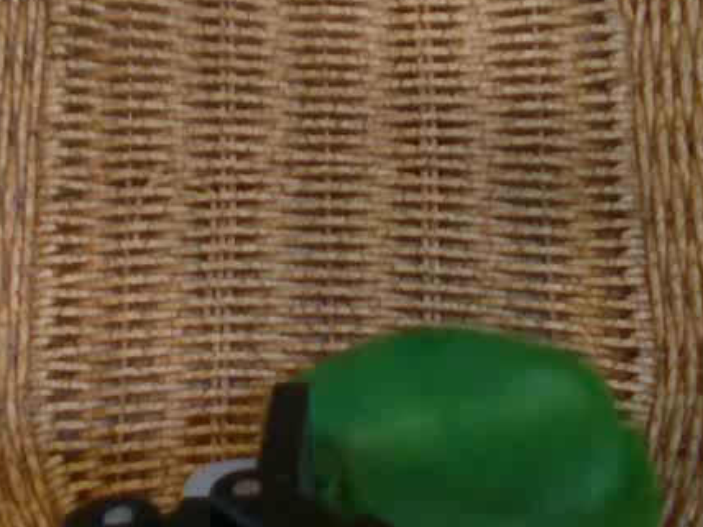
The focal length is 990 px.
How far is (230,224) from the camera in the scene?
268 mm

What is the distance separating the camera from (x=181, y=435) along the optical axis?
0.838 feet

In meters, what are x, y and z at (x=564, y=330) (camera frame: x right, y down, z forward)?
(0.056, 0.018, 0.264)

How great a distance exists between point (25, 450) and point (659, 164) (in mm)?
180

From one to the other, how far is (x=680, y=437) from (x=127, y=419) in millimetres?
141

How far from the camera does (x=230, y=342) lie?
0.859 feet

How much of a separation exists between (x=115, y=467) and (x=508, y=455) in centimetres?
10.3

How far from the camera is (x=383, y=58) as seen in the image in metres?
0.28

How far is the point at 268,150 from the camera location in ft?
0.90

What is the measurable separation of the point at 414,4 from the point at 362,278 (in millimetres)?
82

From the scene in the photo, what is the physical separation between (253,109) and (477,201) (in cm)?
6.7

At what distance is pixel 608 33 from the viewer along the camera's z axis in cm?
27.9

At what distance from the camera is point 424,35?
28.2 cm

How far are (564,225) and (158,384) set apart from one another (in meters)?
0.12

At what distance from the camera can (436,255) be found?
269 mm

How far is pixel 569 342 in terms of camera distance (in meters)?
0.26

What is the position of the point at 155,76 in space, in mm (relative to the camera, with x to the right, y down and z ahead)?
(-55, -52, 275)

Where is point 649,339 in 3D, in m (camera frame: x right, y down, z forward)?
(0.078, 0.020, 0.262)
